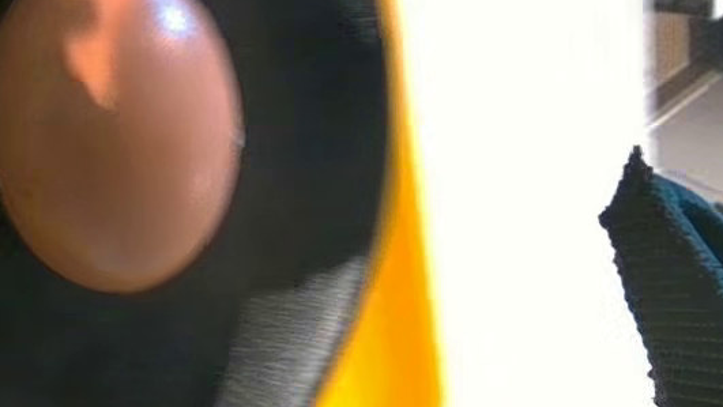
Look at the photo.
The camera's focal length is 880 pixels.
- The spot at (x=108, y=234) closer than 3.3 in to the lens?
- Nope
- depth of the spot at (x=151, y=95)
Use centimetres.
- 14.2 cm
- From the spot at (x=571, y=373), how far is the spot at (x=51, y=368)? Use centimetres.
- 21.1 cm
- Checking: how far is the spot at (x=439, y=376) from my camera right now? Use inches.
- 10.3 in
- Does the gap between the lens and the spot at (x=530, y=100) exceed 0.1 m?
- Yep
